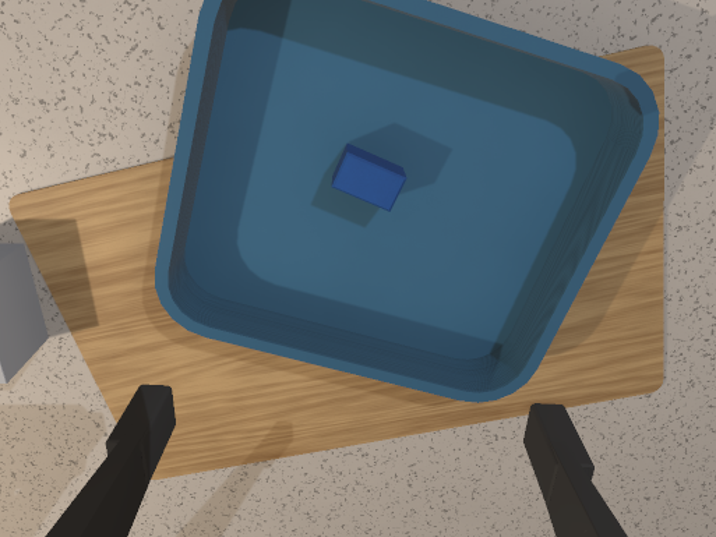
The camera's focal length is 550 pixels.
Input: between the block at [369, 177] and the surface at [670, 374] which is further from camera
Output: The surface at [670, 374]
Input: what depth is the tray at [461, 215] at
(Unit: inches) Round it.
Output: 12 inches
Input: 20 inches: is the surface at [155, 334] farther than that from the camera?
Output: No
